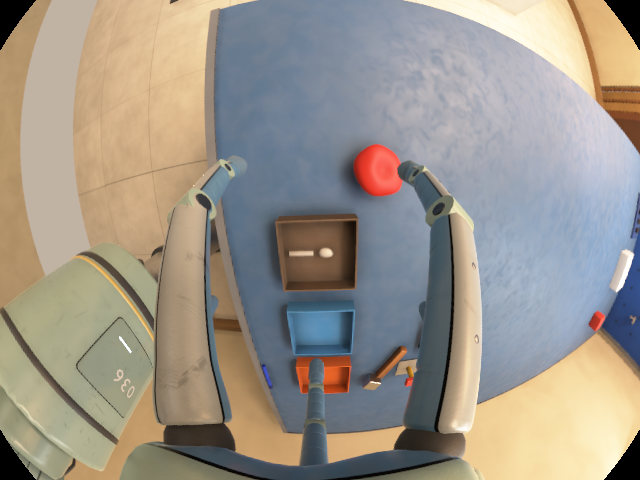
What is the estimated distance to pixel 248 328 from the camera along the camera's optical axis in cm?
50.0

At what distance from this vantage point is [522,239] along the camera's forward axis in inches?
16.40

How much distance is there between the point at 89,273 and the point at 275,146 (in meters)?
0.388

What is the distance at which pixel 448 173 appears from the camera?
371 mm

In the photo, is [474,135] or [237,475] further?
[474,135]

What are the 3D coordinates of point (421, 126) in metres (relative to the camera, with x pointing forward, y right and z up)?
(0.342, 0.184, 0.206)

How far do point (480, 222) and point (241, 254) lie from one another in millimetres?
517

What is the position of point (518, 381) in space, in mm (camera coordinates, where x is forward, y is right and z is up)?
(706, 1096, -781)

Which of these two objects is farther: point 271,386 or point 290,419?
point 290,419

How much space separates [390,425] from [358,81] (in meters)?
1.218

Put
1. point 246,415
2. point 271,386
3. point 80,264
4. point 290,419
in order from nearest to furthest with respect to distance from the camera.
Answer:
point 80,264 < point 271,386 < point 290,419 < point 246,415

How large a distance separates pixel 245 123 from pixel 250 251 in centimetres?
24.5

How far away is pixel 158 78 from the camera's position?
0.935 metres

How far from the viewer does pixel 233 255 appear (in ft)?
1.427

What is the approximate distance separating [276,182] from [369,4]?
1.353ft

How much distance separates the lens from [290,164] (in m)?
0.373

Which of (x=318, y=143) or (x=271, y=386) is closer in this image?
(x=318, y=143)

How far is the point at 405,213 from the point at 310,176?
0.622 feet

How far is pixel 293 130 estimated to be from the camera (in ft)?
1.153

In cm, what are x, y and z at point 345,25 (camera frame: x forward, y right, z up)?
(27.4, 4.7, 39.2)

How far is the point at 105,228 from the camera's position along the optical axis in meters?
1.308

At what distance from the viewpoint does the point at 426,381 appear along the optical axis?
35 mm

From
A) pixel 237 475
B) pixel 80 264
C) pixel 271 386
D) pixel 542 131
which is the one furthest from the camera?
pixel 271 386
